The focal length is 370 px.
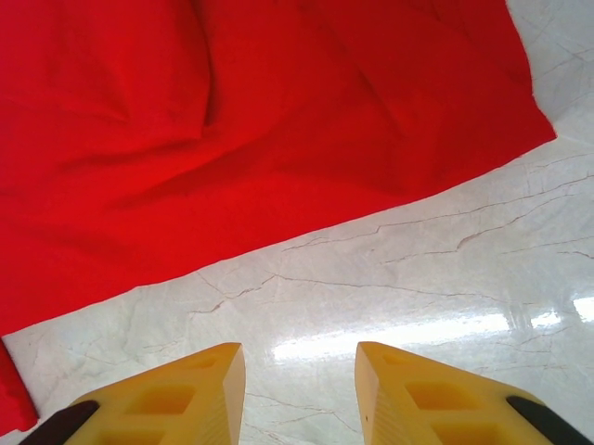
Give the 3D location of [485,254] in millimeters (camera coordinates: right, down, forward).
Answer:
(81, 13, 153)

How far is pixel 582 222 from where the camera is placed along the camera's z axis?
138mm

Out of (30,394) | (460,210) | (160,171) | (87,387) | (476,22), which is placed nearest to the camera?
(476,22)

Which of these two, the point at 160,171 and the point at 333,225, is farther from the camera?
the point at 160,171

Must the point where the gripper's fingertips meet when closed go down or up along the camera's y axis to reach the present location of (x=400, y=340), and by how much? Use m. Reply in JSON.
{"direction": "down", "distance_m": 0.022}

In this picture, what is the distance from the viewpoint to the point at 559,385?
0.156 m

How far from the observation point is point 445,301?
0.539ft

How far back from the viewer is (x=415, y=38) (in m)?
0.139

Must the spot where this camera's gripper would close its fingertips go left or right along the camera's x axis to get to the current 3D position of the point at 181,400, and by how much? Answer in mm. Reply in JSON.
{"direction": "left", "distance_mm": 23}

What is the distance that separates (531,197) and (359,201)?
2.64 inches

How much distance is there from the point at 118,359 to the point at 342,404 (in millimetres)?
163

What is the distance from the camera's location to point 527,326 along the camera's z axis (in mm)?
154

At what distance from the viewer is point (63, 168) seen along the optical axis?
22.0 centimetres

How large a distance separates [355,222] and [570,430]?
12.1 centimetres

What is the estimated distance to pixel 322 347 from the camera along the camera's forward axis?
0.194m

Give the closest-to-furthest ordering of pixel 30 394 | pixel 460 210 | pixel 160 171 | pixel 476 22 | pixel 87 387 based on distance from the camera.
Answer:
pixel 476 22 → pixel 460 210 → pixel 160 171 → pixel 87 387 → pixel 30 394

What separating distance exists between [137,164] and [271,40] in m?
0.099

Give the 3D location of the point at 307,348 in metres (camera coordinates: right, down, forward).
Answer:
(0.008, 0.068, 0.198)

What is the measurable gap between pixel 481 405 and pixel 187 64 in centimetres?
17.0

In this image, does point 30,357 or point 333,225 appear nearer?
point 333,225

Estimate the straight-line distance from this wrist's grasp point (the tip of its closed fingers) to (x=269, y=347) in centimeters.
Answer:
12.1

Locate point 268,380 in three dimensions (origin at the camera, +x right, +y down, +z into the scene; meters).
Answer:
(-0.014, 0.093, 0.214)

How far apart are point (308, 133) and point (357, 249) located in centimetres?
5.9

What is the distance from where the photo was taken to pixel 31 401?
31.7 cm

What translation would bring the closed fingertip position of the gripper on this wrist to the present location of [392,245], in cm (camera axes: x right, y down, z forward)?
(4.4, -2.5, 7.4)

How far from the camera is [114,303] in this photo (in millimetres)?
245

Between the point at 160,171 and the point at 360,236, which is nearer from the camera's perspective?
the point at 360,236
